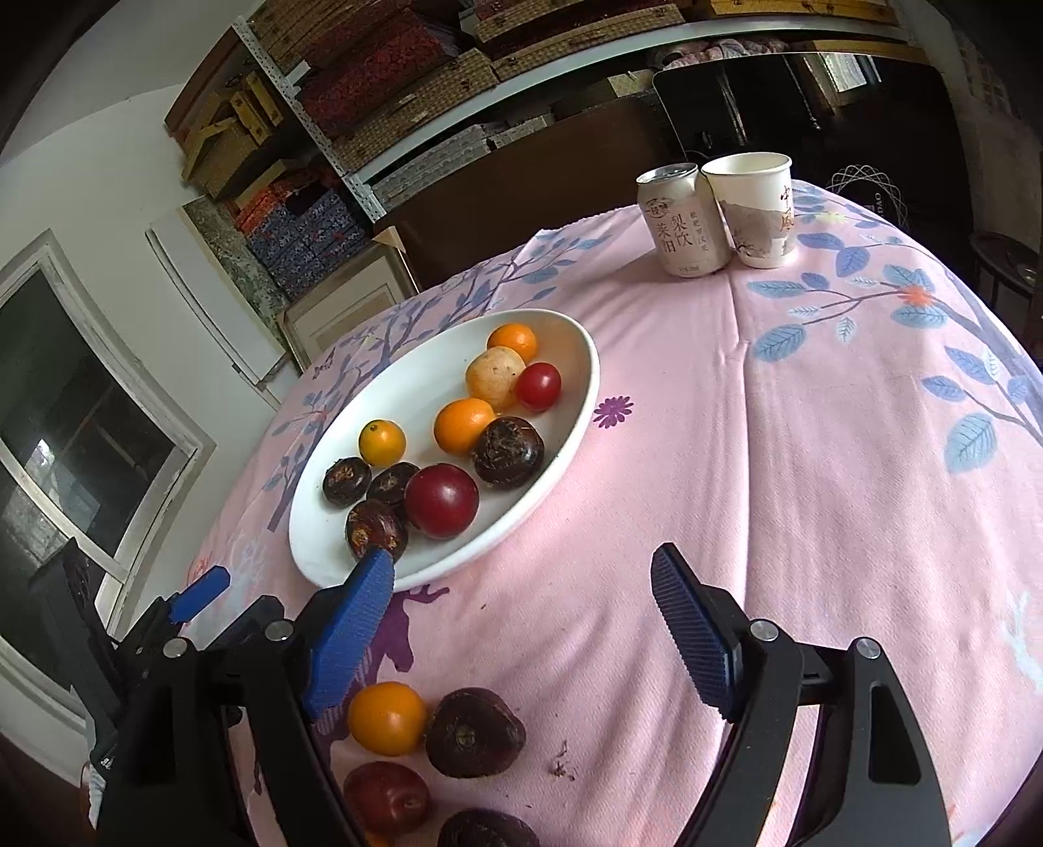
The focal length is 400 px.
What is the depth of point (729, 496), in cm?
16.5
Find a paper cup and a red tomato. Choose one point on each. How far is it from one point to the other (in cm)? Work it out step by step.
Paper cup: at (757, 209), depth ≈ 21.7 cm
Red tomato: at (442, 500), depth ≈ 20.1 cm
Offset across the image ≈ 28.9 cm
Depth offset = 21.7 − 20.1 = 1.6 cm
Straight-line distance = √(offset across the image² + depth offset²) = √(28.9² + 1.6²) = 28.9 cm
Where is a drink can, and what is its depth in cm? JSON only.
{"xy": [683, 222], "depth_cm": 25.9}
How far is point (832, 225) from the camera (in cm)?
23.4
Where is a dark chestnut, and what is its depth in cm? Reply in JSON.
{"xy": [474, 733], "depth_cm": 12.7}
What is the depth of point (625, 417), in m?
0.232
